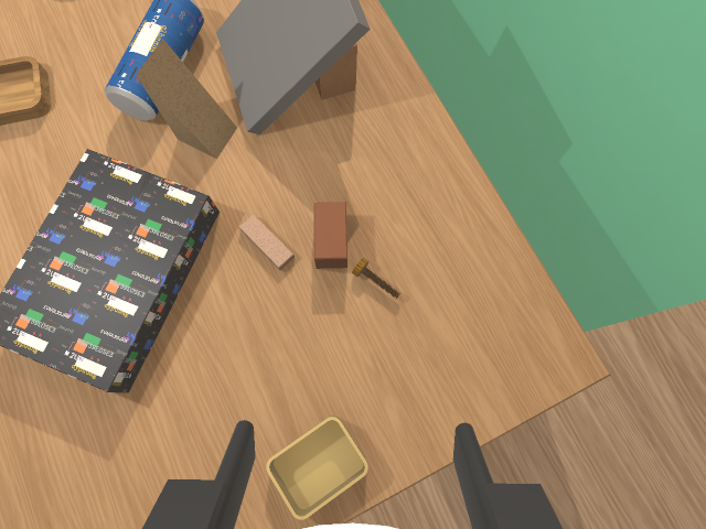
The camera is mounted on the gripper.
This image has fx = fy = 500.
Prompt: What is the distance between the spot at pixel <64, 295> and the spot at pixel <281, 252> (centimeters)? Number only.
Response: 19.7

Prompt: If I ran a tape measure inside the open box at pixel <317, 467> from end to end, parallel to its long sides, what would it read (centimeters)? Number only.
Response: 7.0

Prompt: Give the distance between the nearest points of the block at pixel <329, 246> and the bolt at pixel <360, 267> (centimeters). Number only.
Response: 0.8

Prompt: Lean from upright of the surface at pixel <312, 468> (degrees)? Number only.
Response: 90

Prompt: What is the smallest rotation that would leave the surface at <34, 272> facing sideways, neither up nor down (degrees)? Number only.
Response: 90

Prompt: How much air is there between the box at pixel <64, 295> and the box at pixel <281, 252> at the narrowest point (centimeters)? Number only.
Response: 2.8

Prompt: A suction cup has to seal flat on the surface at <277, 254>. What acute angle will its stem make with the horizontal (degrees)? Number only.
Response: 89

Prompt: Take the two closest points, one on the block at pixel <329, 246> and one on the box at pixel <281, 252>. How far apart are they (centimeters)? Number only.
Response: 2.2

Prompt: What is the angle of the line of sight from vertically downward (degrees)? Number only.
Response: 15

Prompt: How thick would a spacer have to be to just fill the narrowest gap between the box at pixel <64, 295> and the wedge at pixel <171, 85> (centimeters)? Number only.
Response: 5.3

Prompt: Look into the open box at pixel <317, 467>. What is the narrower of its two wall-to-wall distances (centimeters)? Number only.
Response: 5.2

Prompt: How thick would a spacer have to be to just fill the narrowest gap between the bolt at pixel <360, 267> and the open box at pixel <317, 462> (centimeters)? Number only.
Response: 12.3

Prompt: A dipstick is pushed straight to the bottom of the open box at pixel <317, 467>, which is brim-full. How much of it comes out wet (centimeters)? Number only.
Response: 2.7

